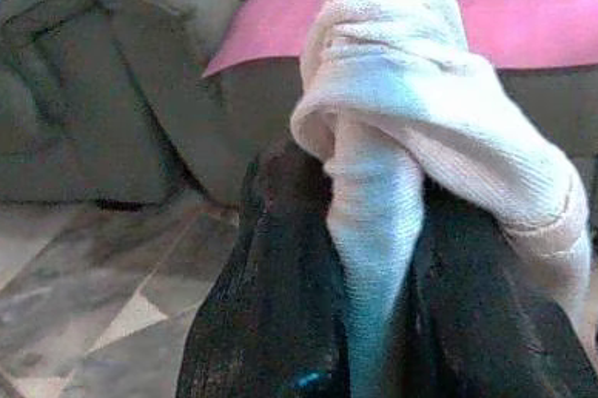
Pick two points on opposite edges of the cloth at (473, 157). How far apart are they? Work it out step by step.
Actual size: about 2.6 cm
Endpoints: (331, 181), (550, 145)
Apparent size = sqrt((550 - 331)^2 + (181 - 145)^2) = 222 px
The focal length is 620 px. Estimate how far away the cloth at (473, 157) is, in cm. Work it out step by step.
Depth = focal length * actual size / apparent size = 620 * 2.6 / 222 = 7.3 cm
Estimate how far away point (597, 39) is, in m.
0.782
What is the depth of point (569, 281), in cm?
7.7
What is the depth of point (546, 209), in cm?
7.1
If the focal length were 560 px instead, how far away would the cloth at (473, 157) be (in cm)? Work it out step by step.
Depth = focal length * actual size / apparent size = 560 * 2.6 / 222 = 6.6 cm
